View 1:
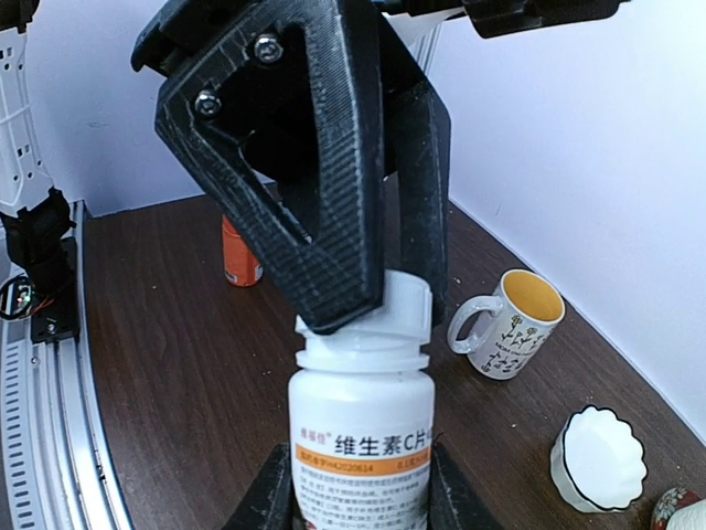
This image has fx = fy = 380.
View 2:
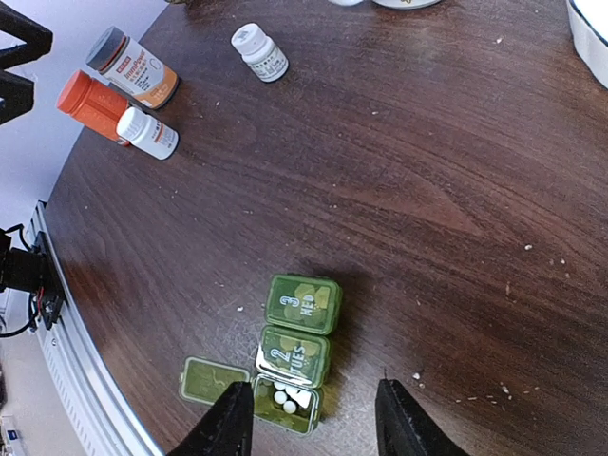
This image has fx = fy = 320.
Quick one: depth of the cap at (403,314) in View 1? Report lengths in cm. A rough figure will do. Roughly 7 cm
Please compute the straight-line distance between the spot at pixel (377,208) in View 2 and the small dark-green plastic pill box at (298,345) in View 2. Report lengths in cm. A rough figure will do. Roughly 9 cm
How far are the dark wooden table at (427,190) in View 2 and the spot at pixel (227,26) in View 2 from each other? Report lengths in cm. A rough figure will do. Roughly 32 cm
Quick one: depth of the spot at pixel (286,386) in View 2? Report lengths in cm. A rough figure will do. Roughly 16 cm
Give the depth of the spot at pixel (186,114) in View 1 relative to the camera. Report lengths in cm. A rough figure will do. Roughly 8 cm
